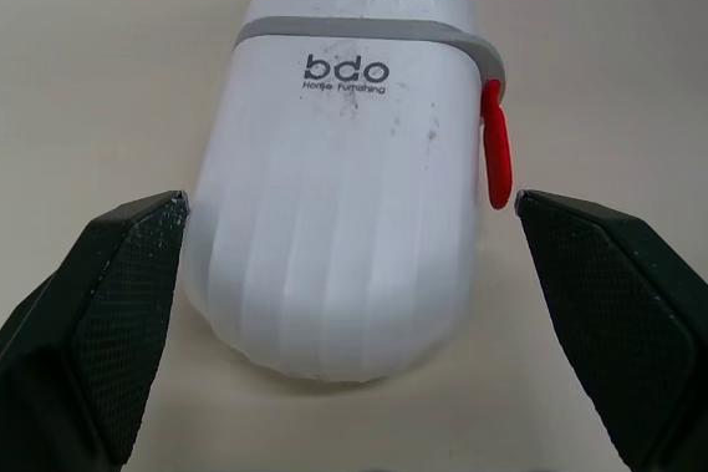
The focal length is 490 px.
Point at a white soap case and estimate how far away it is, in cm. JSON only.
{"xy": [341, 219], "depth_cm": 9.2}
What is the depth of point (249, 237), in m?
0.093
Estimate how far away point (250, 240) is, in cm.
9.3
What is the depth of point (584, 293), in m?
0.079
